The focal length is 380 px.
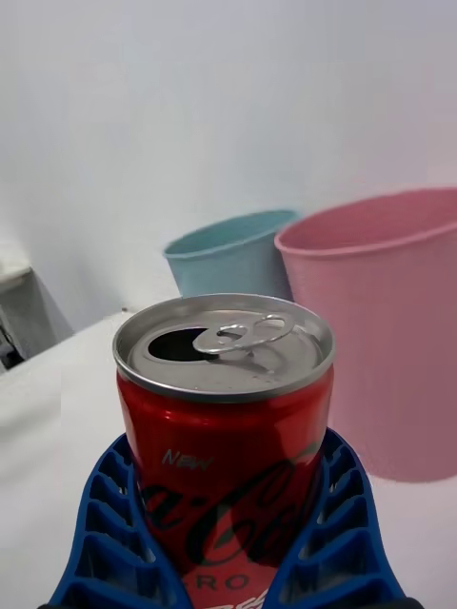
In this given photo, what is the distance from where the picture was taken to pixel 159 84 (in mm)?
530

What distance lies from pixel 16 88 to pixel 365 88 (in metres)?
0.854

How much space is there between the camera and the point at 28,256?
1468 mm

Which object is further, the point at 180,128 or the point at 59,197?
the point at 59,197

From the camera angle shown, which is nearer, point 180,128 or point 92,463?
point 92,463

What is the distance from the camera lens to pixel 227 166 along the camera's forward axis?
511 mm

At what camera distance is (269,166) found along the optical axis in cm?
46.1

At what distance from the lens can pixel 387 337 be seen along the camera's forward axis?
267mm

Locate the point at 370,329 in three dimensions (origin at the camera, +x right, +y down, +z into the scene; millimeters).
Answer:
(105, 16, 269)

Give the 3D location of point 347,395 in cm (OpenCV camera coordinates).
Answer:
(10.3, 7.4, 31.4)

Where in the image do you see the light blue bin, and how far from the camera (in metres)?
(229, 252), 0.355 metres

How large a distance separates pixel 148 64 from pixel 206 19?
13.2cm

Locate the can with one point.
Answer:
(229, 448)

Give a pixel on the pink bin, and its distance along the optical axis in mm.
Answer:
[380,324], 263 mm

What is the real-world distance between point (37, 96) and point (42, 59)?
10.4 centimetres

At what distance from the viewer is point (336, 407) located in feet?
1.099

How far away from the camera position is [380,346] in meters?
0.272

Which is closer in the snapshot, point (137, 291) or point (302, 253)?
point (302, 253)

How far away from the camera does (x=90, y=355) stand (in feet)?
2.606

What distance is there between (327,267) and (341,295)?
0.023 m
